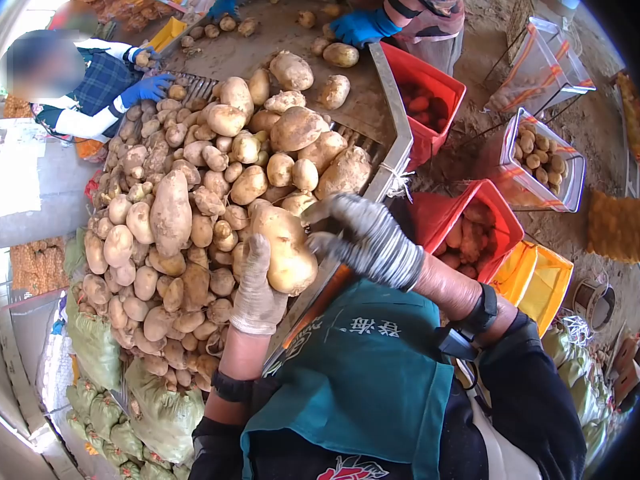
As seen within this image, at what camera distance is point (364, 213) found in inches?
9.62

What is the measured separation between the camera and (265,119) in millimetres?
457

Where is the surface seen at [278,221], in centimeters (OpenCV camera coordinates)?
(-4.8, -2.1, 28.1)

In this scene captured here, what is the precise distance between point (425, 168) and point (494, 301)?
96.4 cm

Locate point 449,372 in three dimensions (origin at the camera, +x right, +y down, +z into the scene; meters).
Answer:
(0.127, 0.122, 0.184)

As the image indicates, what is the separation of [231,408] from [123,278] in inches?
14.27

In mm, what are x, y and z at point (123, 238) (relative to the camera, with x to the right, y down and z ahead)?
(-375, -6, 361)

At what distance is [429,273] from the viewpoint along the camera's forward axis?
0.247 metres

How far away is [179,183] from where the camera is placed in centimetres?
38.9

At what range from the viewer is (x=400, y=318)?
33.0 cm

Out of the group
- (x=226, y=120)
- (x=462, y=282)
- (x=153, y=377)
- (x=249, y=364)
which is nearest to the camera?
(x=462, y=282)

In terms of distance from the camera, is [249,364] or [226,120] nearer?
[249,364]

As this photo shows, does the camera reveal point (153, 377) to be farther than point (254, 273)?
Yes

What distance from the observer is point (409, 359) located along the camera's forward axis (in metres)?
0.221

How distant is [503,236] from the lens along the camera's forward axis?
61.6 cm

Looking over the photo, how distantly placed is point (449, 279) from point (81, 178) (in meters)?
2.736

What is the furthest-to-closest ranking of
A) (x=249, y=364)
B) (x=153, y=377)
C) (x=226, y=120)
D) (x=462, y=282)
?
(x=153, y=377), (x=226, y=120), (x=249, y=364), (x=462, y=282)

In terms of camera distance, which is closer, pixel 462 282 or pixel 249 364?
pixel 462 282

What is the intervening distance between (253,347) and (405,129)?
1.389 feet

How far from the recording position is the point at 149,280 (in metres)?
0.446

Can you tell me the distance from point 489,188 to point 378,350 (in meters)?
0.482

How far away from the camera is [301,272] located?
0.276 metres

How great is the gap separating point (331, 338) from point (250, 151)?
34.7 cm
